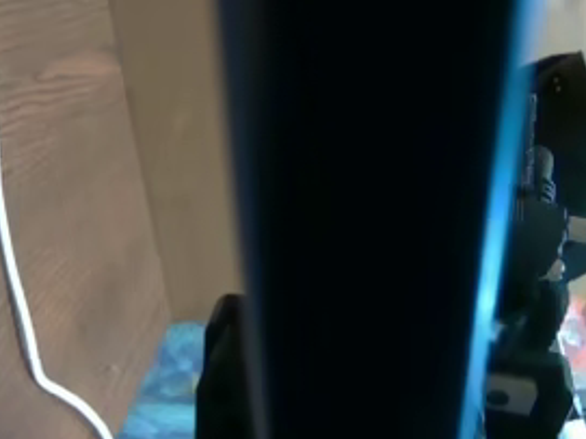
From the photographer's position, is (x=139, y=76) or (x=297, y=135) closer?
(x=297, y=135)

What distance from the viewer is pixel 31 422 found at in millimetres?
651

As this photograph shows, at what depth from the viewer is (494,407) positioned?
0.625 ft

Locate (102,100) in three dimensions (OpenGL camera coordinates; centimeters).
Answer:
(-23.6, 14.8, -89.6)

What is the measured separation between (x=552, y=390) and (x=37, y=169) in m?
0.62

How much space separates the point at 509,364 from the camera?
0.19m

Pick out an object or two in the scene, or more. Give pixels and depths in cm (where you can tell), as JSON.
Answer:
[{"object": "thick white cord", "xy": [5, 230]}, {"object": "phone", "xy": [375, 165], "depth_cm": 4.8}]

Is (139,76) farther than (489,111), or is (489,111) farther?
(139,76)

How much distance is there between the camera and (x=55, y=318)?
71.7 centimetres

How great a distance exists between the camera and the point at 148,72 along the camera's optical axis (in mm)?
978

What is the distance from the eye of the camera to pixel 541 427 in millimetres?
190

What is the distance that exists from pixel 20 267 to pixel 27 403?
0.12 m

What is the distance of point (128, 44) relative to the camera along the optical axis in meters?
0.97

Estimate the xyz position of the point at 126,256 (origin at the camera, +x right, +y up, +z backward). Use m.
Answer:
(-0.214, -0.048, -0.924)

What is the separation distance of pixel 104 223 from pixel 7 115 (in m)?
0.23

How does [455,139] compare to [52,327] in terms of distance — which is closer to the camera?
[455,139]

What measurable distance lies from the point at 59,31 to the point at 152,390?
600 millimetres

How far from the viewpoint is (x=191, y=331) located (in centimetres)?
111.5
